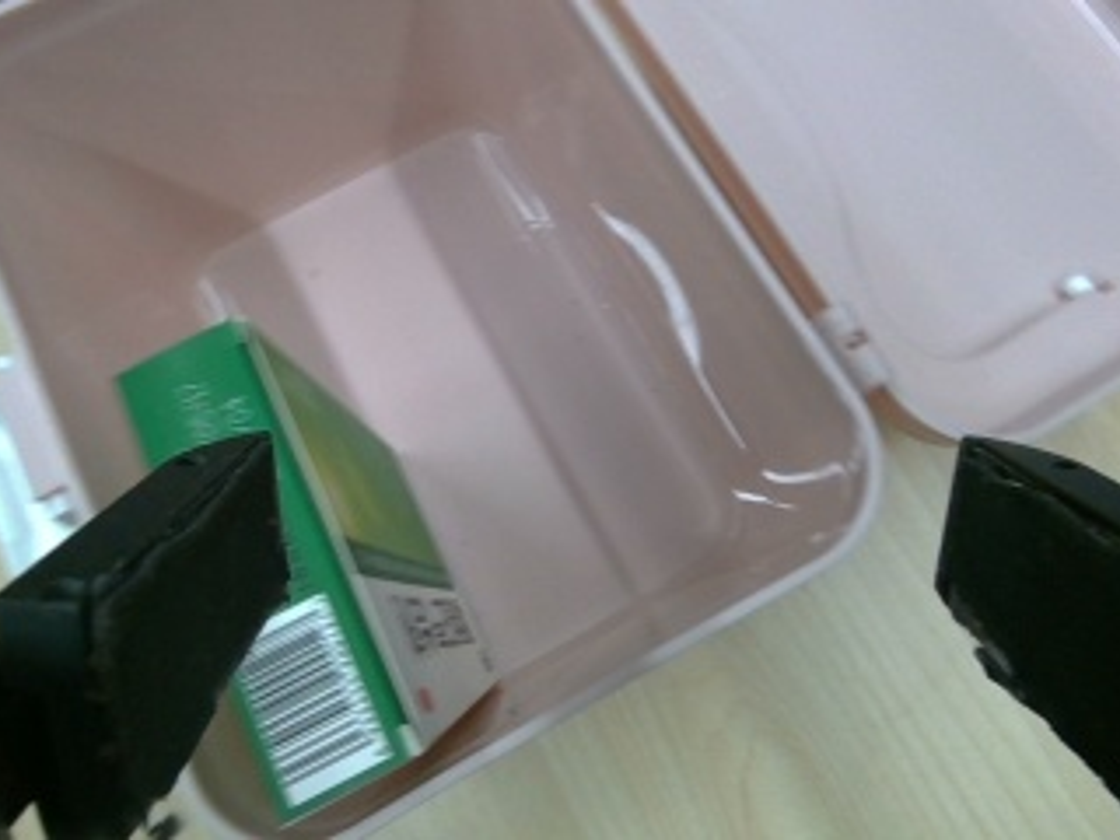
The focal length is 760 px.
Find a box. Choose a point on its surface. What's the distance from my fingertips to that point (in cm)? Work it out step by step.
Where the fingertips would meet: pixel (605, 463), depth ≈ 11.2 cm
Box: pixel (369, 663), depth ≈ 13.5 cm
Forward = object depth - fingertip depth = 13.5 - 11.2 = 2.3 cm
Right of the fingertips ≈ -4.0 cm
Down from the fingertips ≈ 3.7 cm
Distance = √(forward² + right² + down²) = √(2.3² + (-4.0)² + 3.7²) = 5.9 cm
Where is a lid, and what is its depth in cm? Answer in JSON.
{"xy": [1006, 162], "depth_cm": 21.4}
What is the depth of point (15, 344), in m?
0.17
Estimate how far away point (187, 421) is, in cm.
14.8
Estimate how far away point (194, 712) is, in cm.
7.4
